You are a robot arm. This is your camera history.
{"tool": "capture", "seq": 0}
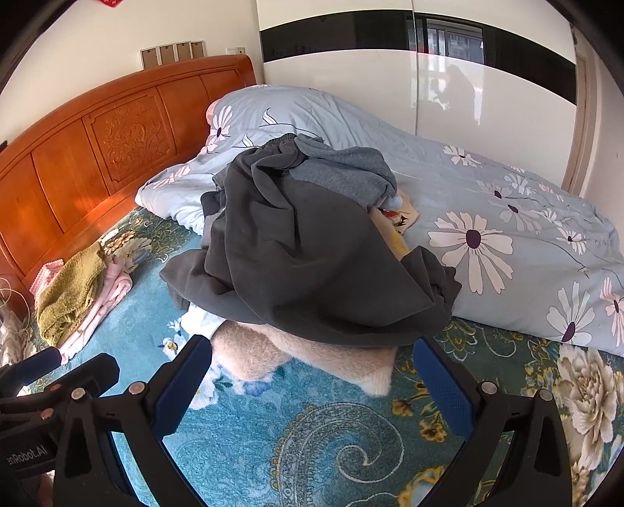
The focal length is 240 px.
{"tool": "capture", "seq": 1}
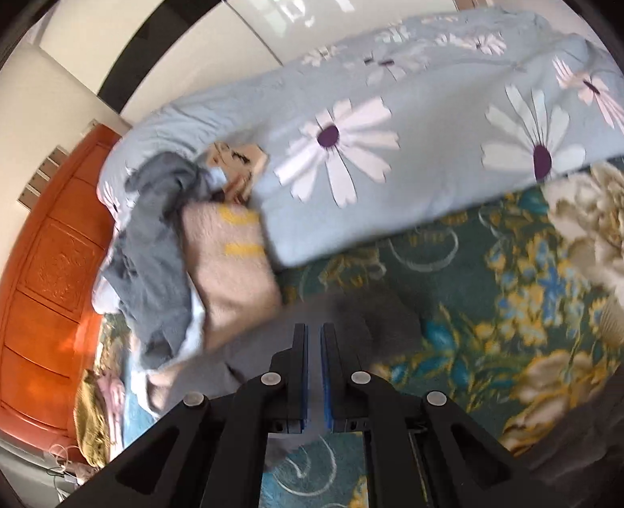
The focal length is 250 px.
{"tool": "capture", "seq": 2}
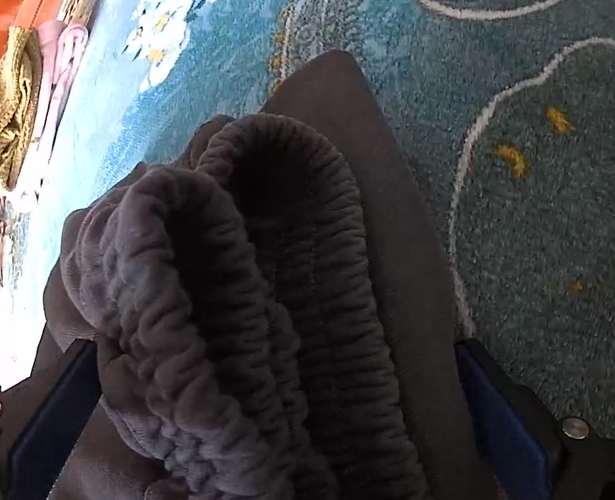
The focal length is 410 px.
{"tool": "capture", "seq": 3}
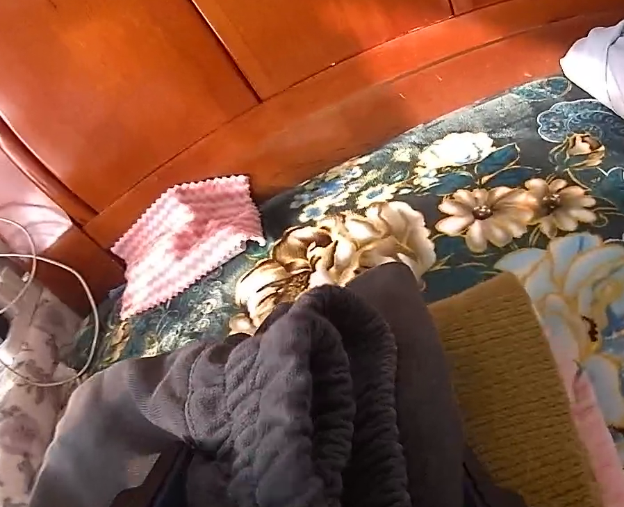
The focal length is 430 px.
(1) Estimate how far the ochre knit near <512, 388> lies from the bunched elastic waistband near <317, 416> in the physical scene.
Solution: 0.098 m
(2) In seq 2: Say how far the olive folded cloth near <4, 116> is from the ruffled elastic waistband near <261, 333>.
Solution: 0.587 m
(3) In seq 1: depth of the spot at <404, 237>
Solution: 0.248 m
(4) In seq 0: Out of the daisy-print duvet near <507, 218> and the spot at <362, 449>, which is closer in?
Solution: the spot at <362, 449>
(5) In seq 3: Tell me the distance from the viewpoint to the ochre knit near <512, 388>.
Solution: 0.150 m
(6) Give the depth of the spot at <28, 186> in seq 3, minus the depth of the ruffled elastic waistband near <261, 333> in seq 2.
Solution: 0.382 m
